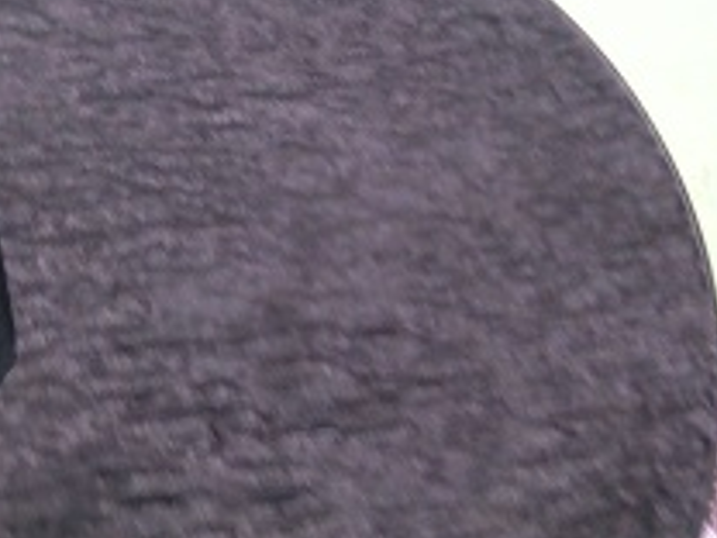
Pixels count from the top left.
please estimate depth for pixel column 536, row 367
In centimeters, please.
Its depth is about 15.0 cm.
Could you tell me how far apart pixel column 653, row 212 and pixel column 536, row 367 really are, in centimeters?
The distance is about 4.4 cm.
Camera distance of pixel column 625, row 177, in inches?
The camera is 6.5 in from pixel column 625, row 177.
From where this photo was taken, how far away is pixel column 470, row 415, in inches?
Around 5.7 in.
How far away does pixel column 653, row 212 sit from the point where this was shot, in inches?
I'd estimate 6.4 in.
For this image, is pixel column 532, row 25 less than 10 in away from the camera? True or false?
True
